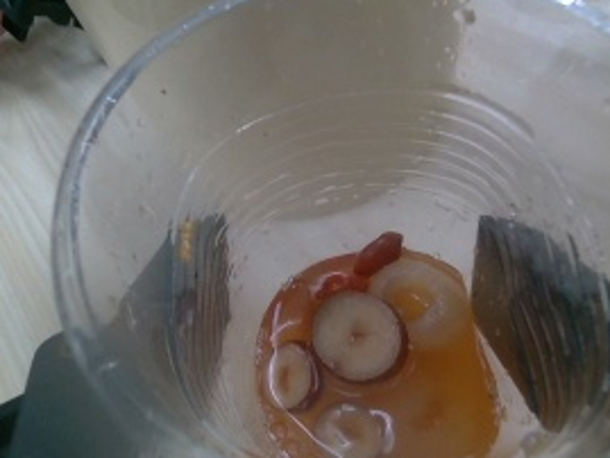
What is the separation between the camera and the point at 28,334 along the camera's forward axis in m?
0.20

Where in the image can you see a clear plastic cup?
[168,96]

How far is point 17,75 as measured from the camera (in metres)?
0.31

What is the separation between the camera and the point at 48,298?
20.2cm

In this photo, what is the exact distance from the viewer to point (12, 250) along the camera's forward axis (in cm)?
22.3

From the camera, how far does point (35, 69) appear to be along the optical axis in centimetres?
31.0

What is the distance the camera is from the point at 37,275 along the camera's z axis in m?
0.21
